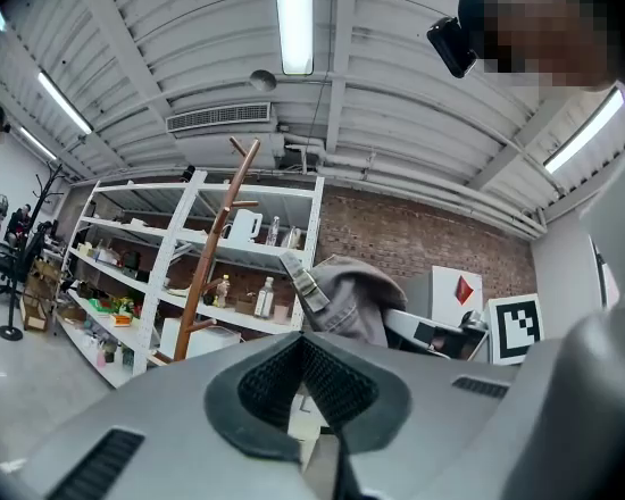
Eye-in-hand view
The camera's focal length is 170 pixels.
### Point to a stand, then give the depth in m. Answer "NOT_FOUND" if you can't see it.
x=214, y=238, 0.45 metres

